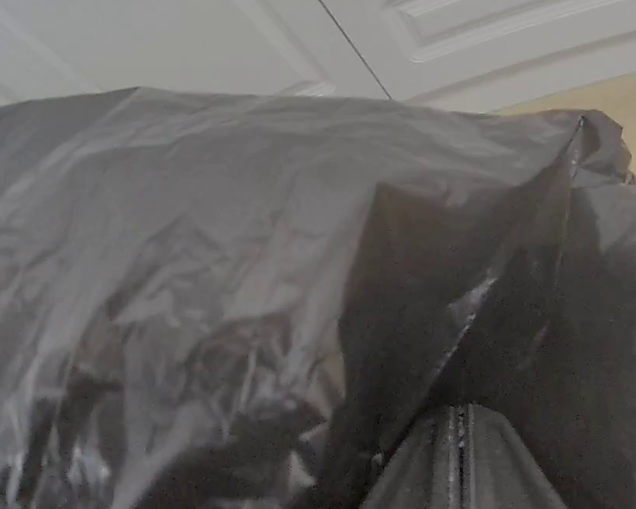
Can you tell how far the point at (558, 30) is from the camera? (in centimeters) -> 32.6 cm
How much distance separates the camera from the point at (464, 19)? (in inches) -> 13.5 in
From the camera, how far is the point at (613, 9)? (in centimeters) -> 28.3 cm
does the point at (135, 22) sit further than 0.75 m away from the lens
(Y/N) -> N
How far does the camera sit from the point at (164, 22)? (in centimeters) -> 40.6 cm
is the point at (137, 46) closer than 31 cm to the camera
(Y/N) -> N
